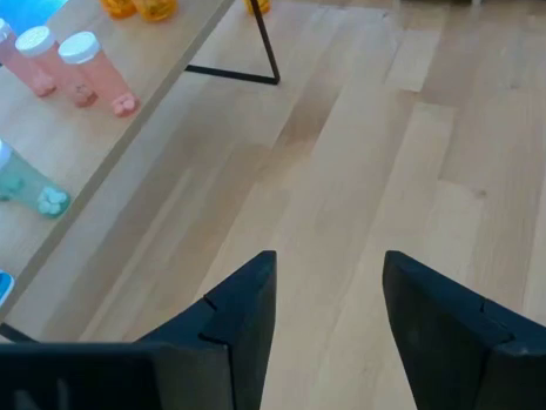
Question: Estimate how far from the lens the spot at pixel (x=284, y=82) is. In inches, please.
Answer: Estimated at 19.8 inches.

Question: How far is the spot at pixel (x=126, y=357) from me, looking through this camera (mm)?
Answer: Roughly 36 millimeters.

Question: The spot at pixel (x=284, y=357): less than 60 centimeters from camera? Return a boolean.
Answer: True

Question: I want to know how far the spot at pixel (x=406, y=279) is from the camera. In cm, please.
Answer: Roughly 8.5 centimeters from the viewpoint.

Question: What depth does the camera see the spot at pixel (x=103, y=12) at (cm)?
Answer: I'd estimate 40.5 centimeters.

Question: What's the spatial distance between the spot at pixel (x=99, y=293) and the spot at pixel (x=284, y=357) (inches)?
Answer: ~8.4 inches

